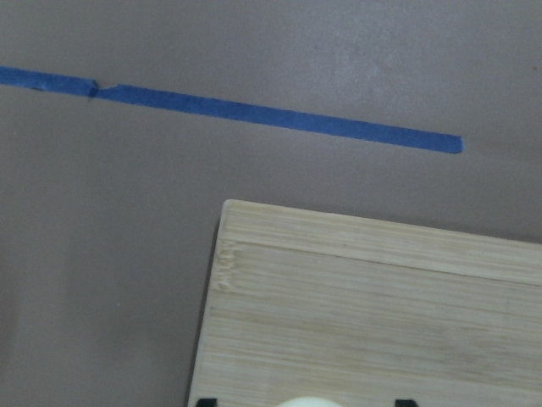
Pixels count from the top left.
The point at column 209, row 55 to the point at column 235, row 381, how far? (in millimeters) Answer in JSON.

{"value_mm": 163}

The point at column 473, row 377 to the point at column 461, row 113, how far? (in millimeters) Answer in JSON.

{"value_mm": 132}

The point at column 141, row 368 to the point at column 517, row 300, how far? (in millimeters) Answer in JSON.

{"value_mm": 176}

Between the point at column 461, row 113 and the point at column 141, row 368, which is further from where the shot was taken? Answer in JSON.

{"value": "point at column 461, row 113"}

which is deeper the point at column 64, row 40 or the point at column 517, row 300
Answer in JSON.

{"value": "point at column 64, row 40"}

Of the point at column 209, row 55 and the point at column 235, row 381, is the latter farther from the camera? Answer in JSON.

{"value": false}

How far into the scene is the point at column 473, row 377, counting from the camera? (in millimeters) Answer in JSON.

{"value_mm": 172}

